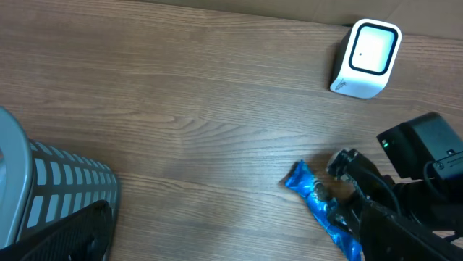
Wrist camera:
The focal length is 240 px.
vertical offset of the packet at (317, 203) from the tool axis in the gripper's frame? 0.229 m down.
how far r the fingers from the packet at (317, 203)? Roughly 0.372 m.
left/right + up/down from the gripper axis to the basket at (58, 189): 0.187 m to the left and 0.095 m down.
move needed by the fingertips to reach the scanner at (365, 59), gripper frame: 0.241 m to the right, 0.003 m up and 0.368 m forward.
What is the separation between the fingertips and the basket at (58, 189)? Roughly 0.245 m.
